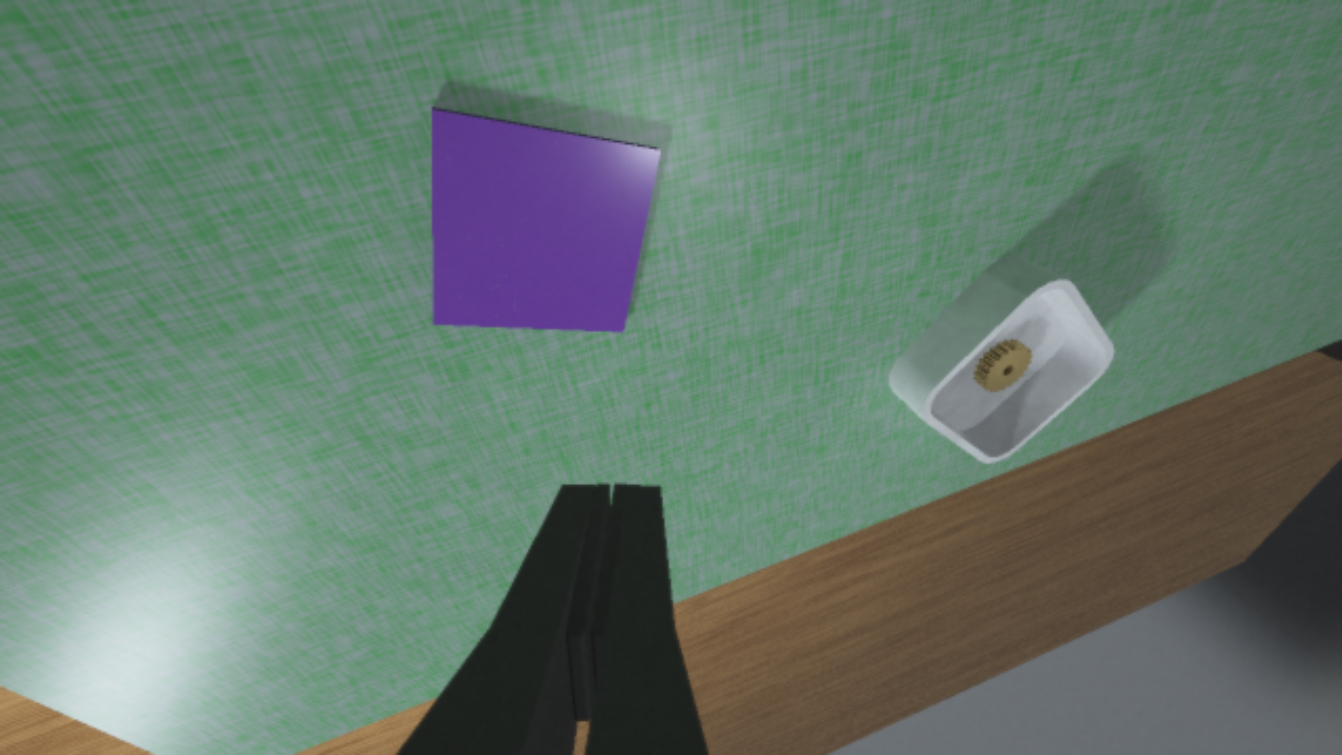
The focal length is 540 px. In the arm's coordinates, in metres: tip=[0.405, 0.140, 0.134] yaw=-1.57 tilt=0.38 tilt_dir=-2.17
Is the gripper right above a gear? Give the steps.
Gear: pixel (1003, 365)
Where the gripper would land: (512, 185)
Offset right in the picture ≈ 0.364 m
Offset up in the picture ≈ -0.174 m
Picture right, in the arm's axes = (cos(yaw), sin(yaw)) = (cos(-1.57), sin(-1.57)) = (0.001, -1.000)
Picture up, in the arm's axes = (-sin(yaw), cos(yaw)) = (1.000, 0.001)
Move = offset right * picture right + offset up * picture up = 0.364 * (0.001, -1.000) + (-0.174) * (1.000, 0.001) = (-0.174, -0.364) m
Target = tip + move = (0.405, 0.140) + (-0.174, -0.364) = (0.231, -0.224) m
Length of the move = sqrt((-0.174)^2 + (-0.364)^2) = 0.403 m
Lined up (within 0.02 m)? 0.403 >= 0.02, so no
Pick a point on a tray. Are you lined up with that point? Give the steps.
Tray: pixel (976, 321)
Where the gripper would land: (512, 185)
Offset right in the picture ≈ 0.301 m
Offset up in the picture ≈ -0.115 m
Picture right, in the arm's axes = (cos(yaw), sin(yaw)) = (cos(-1.57), sin(-1.57)) = (0.001, -1.000)
Picture up, in the arm's axes = (-sin(yaw), cos(yaw)) = (1.000, 0.001)
Move = offset right * picture right + offset up * picture up = 0.301 * (0.001, -1.000) + (-0.115) * (1.000, 0.001) = (-0.115, -0.301) m
Target = tip + move = (0.405, 0.140) + (-0.115, -0.301) = (0.290, -0.161) m
Length of the move = sqrt((-0.115)^2 + (-0.301)^2) = 0.322 m
Lined up (within 0.02 m)? 0.322 >= 0.02, so no
